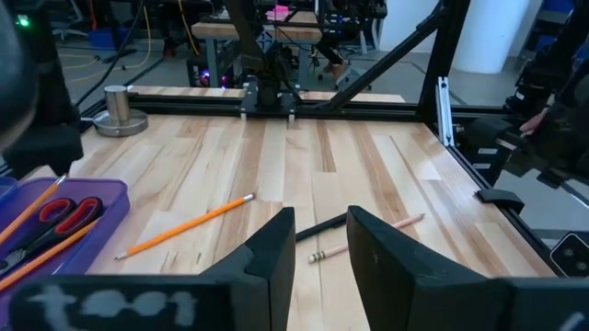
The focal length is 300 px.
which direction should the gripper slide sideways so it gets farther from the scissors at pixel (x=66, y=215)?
Right.

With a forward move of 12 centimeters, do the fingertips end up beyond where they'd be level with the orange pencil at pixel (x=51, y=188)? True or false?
False.

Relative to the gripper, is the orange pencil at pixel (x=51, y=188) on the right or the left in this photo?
Left.

